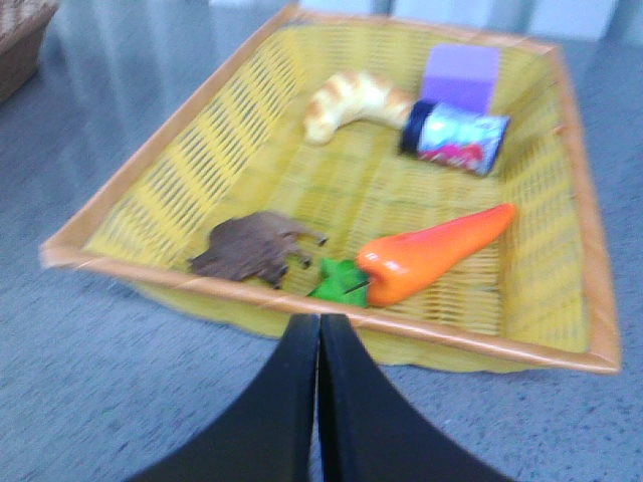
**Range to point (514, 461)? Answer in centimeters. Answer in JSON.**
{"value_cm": 25.9}

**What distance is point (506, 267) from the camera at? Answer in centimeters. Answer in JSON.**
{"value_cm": 33.9}

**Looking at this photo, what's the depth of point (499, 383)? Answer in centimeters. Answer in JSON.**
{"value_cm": 29.3}

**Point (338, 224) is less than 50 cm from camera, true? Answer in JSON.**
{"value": true}

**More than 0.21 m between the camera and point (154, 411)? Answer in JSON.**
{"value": true}

